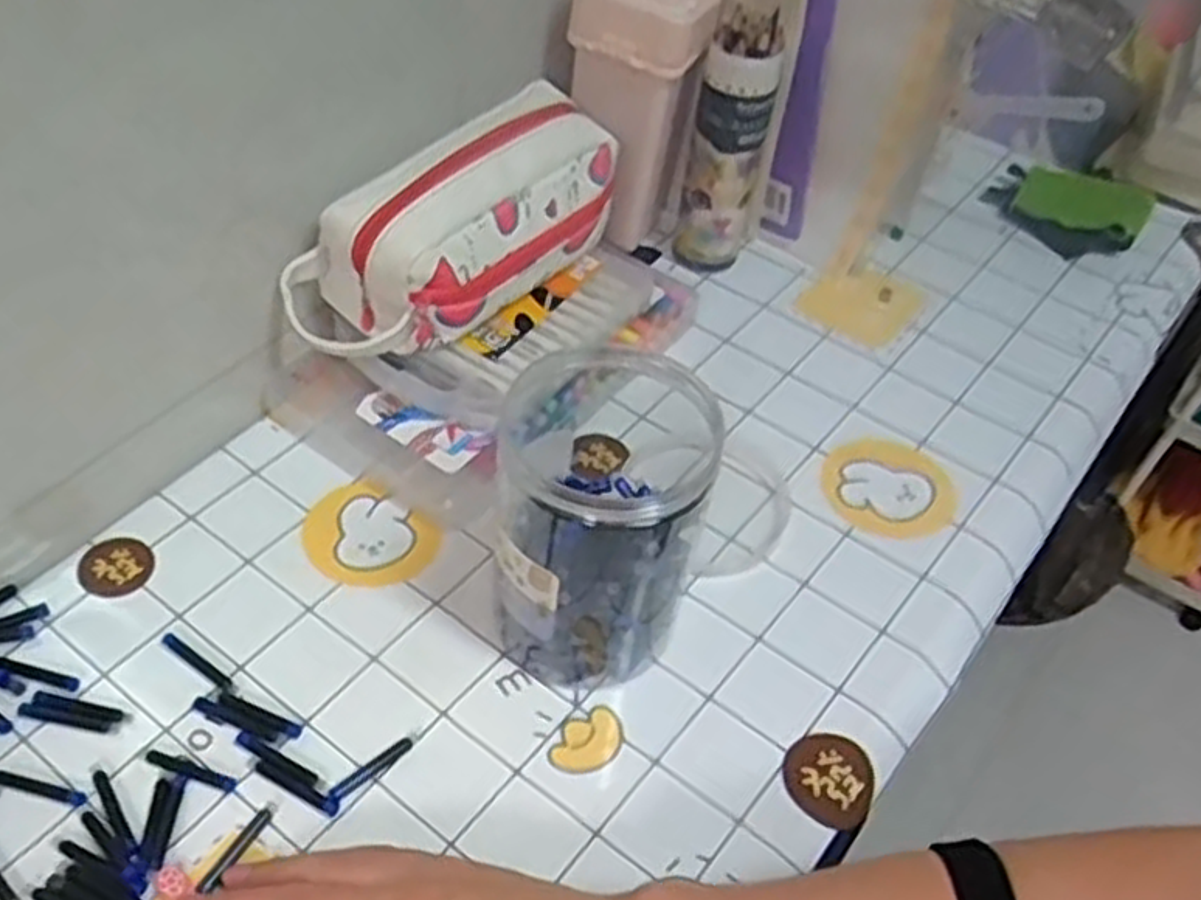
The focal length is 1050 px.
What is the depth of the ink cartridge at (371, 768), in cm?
51.4
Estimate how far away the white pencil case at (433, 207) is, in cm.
61.5
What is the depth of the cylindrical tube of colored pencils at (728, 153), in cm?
70.8
